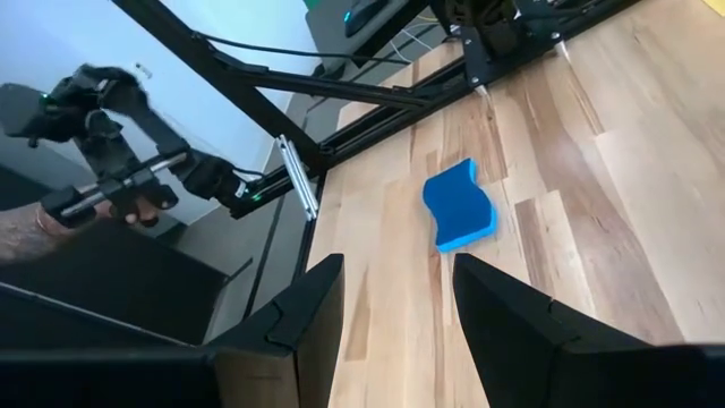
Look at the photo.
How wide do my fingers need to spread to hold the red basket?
red basket not found
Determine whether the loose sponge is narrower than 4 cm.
no
